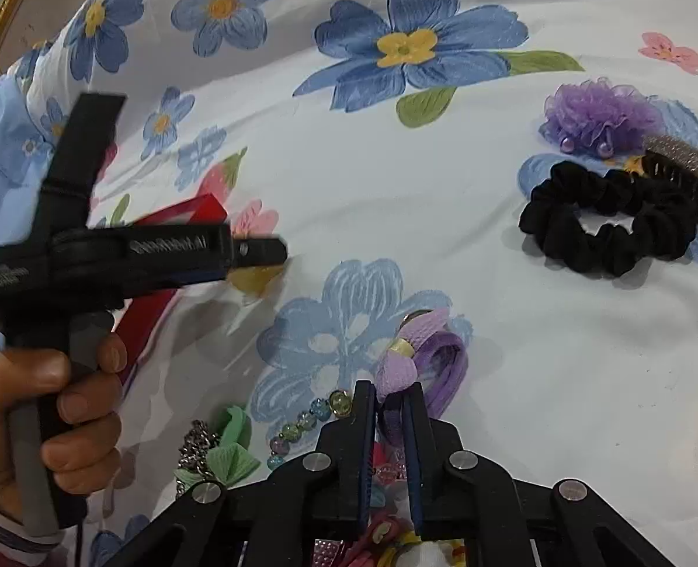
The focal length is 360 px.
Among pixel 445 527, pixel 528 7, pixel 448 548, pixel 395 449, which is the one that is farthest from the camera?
pixel 528 7

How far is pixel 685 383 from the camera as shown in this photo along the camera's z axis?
87 millimetres

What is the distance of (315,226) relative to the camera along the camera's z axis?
239mm

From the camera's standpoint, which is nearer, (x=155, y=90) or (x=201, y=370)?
(x=201, y=370)

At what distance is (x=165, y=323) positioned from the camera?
26.1 cm

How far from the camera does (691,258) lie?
107 mm

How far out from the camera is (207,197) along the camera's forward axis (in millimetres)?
315

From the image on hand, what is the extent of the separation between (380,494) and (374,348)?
6.8 cm

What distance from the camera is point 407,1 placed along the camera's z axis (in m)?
0.361

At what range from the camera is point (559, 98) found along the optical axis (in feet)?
0.624

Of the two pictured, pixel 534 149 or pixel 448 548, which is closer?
pixel 448 548

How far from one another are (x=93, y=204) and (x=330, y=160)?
616 mm

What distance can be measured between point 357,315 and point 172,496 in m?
0.143

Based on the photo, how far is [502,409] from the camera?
12.0 centimetres

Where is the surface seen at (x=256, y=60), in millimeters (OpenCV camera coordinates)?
(-145, -333, 452)

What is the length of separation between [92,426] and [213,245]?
109 millimetres

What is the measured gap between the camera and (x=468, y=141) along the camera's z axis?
22.8 cm

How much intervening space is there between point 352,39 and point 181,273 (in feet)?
1.368

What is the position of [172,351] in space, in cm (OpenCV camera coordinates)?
(-12.6, 4.6, 23.1)

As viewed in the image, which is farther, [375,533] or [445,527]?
[375,533]

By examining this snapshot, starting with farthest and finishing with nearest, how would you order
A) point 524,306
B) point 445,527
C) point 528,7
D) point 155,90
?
point 155,90 > point 528,7 > point 524,306 > point 445,527

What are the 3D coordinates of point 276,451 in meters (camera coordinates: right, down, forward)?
(-0.035, 0.076, 0.150)

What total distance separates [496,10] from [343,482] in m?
0.489
